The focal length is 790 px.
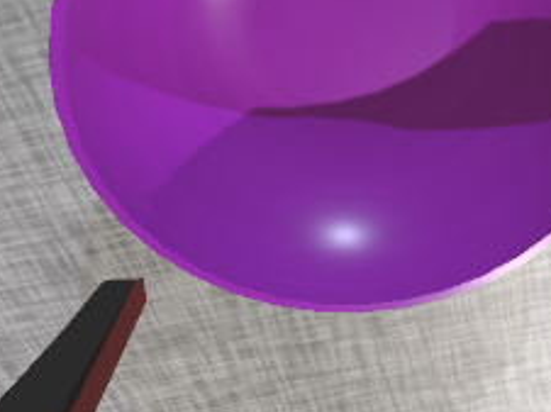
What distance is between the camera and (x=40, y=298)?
0.29 meters

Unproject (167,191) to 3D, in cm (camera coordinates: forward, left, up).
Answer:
(22.0, 2.8, 0.4)

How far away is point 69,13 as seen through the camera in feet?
0.58

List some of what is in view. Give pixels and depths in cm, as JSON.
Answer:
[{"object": "bowl", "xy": [352, 45], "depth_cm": 21.8}]

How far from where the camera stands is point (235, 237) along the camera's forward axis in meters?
0.23

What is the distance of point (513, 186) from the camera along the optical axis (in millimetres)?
220

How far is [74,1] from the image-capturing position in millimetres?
176

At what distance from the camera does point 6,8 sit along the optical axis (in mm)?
222

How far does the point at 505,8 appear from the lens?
0.674 ft

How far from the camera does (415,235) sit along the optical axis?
23.2 cm
